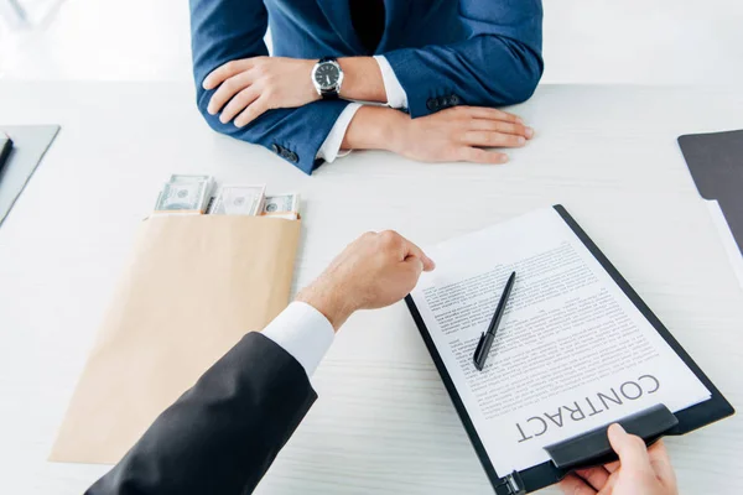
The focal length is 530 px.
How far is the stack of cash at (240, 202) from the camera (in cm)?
86.7
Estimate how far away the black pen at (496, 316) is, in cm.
66.1
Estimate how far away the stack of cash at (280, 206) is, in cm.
86.2
